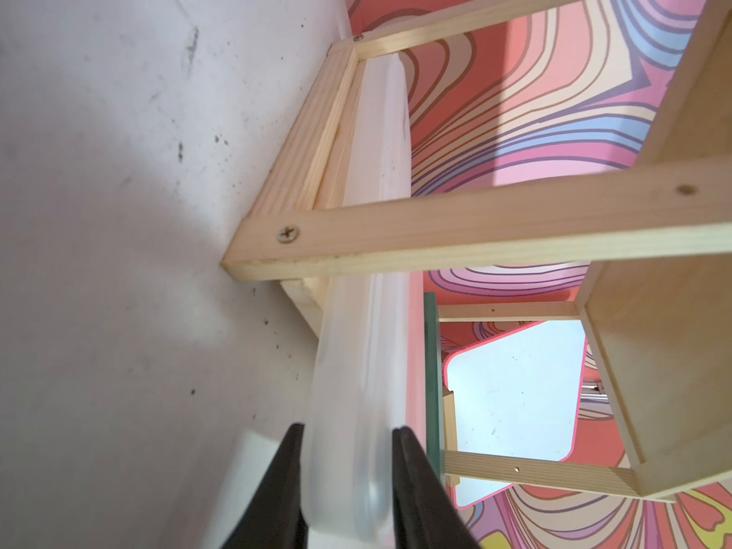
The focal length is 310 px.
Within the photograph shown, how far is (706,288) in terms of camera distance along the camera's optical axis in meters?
0.190

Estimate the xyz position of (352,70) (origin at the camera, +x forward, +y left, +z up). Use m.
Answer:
(0.177, 0.008, 0.112)

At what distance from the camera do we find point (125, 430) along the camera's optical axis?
0.203ft

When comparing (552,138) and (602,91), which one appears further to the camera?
(552,138)

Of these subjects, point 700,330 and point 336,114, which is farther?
point 700,330

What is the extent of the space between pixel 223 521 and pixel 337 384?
0.052 metres

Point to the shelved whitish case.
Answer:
(360, 356)

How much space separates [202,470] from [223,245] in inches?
2.29

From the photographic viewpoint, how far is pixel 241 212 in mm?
101

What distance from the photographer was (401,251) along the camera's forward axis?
7.7 centimetres

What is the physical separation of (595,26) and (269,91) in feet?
1.038

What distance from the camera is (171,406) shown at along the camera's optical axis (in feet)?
0.239

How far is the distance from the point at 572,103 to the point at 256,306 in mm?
377

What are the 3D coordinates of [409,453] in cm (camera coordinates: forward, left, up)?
(8.0, -1.1, -4.3)

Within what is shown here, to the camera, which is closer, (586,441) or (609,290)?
(609,290)

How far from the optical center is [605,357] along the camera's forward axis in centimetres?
30.8

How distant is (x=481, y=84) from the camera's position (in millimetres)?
313

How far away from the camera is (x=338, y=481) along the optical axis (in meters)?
0.070
